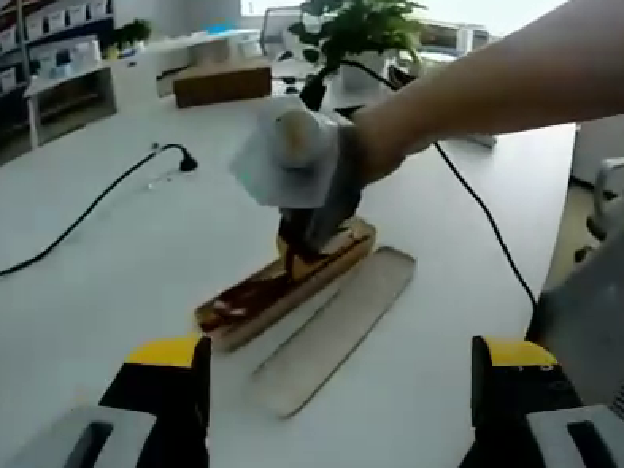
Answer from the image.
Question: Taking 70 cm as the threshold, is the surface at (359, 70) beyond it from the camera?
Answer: Yes.

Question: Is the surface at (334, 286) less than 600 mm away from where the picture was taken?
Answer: Yes.

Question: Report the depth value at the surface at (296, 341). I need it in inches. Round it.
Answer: 13 in.

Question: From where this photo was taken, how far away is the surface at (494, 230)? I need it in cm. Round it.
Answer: 41 cm.

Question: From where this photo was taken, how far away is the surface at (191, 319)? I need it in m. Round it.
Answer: 0.34 m.

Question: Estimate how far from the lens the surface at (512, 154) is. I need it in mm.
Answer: 609 mm.

